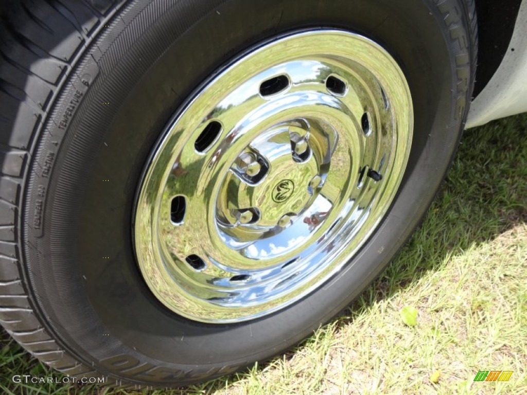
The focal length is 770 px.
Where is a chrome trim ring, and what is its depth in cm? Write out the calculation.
Pixel: (273, 177)
Opposite edges: (163, 303), (385, 50)
Span in pixels = sqrt((385 - 163)^2 + (303 - 50)^2) = 337 px
True span ≈ 45.6 cm
Distance = focal length * true span / span in pixels = 770 * 45.6 / 337 = 104.2 cm
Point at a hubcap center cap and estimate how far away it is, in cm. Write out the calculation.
Pixel: (278, 175)
Opposite edges: (229, 223), (326, 126)
Span in pixels = sqrt((326 - 229)^2 + (223 - 126)^2) = 137 px
True span ≈ 18.9 cm
Distance = focal length * true span / span in pixels = 770 * 18.9 / 137 = 106.2 cm
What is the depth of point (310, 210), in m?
1.18
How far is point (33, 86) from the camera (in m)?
0.82
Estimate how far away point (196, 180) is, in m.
0.96
